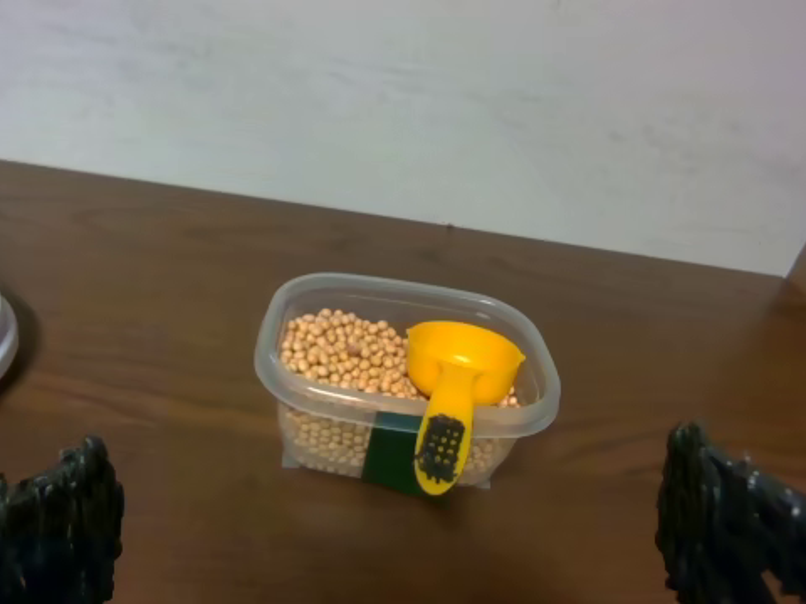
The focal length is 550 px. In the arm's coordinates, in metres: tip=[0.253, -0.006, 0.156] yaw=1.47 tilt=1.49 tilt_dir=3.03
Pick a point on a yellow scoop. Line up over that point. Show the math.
Yellow scoop: pixel (467, 359)
Going straight down, the gripper lands: below the image
Gap right in the image ≈ 0.062 m
Gap up in the image ≈ 0.181 m
Image right, in the arm's axes = (cos(yaw), sin(yaw)) = (cos(1.47), sin(1.47)) = (0.101, 0.995)
Image up, in the arm's axes = (-sin(yaw), cos(yaw)) = (-0.995, 0.101)
Move = gap right × image right + gap up × image up = 0.062 × (0.101, 0.995) + 0.181 × (-0.995, 0.101) = (-0.174, 0.080) m
Target = tip + move = (0.253, -0.006) + (-0.174, 0.080) = (0.079, 0.074) m
Length of the move = √((-0.174)² + 0.080²) = 0.192 m
Lined up to begin with (within 0.02 m)? 0.192 ≥ 0.02, so no
